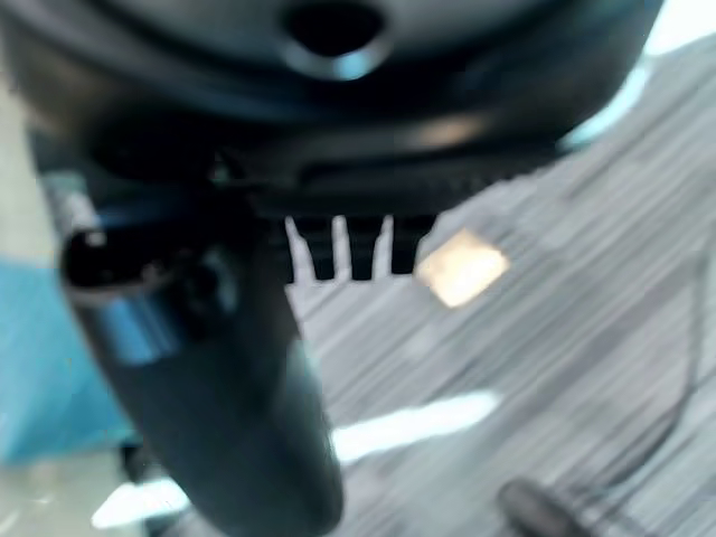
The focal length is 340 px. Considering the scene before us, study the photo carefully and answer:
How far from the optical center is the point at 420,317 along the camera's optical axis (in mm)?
648

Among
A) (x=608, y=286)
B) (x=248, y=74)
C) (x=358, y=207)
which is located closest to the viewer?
(x=248, y=74)

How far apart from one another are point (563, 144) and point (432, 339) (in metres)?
0.599

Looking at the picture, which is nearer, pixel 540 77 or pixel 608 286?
pixel 540 77

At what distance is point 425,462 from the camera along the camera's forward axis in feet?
1.884

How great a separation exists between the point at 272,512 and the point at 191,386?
0.163 feet

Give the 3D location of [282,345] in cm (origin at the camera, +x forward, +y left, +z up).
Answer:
(7.3, 1.6, -1.4)

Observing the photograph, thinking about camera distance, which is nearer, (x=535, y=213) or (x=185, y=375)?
(x=185, y=375)

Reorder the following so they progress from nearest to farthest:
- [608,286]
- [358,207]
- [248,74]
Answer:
[248,74]
[358,207]
[608,286]

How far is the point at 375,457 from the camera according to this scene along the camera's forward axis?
603 mm

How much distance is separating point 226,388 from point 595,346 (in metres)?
0.640

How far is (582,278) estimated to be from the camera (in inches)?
22.75

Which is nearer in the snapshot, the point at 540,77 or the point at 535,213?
the point at 540,77

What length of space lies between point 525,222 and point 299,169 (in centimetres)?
66.6

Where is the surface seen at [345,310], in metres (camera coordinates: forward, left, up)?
(0.708, 0.025, -0.064)

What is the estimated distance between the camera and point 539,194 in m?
0.636

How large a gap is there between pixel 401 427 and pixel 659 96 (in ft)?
2.521

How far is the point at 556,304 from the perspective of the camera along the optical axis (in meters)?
0.579

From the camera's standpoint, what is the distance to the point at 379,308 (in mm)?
682

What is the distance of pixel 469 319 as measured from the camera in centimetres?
61.8

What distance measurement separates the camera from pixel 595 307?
56.2cm

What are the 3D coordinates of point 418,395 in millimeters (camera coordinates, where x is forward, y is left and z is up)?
(609, -112, -208)

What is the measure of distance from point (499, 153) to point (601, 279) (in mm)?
646
